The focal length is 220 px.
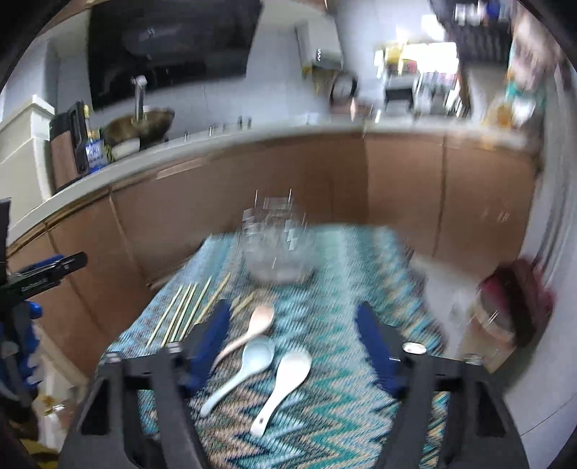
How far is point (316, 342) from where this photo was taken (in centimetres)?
31.9

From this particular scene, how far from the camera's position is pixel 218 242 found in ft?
2.254

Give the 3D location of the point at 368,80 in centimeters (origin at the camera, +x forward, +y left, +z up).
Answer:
(131.5, -58.4, 129.3)

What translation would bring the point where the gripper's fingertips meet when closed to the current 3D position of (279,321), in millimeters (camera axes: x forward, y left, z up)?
(240, 26, -94)

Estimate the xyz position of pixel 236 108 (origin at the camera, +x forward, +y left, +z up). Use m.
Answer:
(1.125, 0.348, 0.828)

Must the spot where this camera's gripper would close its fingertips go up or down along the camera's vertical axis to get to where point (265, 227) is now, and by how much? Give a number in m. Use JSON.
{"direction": "up", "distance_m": 0.068}

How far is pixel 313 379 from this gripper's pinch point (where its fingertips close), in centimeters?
19.7

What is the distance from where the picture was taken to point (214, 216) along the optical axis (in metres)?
0.709

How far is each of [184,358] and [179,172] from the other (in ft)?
2.144

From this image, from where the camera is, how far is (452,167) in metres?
0.755

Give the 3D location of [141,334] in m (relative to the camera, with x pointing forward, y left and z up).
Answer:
(0.356, 0.316, -0.185)

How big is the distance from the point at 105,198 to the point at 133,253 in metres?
0.196

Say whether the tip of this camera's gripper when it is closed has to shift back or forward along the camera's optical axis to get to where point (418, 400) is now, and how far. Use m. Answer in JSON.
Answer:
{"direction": "back", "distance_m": 0.080}

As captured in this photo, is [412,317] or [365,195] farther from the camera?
[365,195]

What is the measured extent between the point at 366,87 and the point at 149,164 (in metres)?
1.651

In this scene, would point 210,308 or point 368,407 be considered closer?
point 368,407

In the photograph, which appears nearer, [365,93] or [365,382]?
[365,382]

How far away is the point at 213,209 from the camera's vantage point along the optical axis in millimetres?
700

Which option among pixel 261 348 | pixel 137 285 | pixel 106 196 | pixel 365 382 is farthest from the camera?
pixel 137 285

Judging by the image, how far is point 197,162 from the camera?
61.3 cm

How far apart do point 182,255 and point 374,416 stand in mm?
693

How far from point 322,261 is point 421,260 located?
2.812ft

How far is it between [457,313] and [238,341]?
0.953 m

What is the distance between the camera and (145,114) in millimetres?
537

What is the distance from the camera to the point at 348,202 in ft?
3.695

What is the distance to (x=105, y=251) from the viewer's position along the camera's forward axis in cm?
49.6

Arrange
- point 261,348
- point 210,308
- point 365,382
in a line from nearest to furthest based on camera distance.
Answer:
point 365,382
point 261,348
point 210,308
